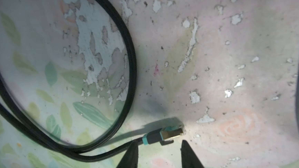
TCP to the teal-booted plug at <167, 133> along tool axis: 0.02 meters.
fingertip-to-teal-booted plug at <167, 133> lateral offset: 0.01 meters right.
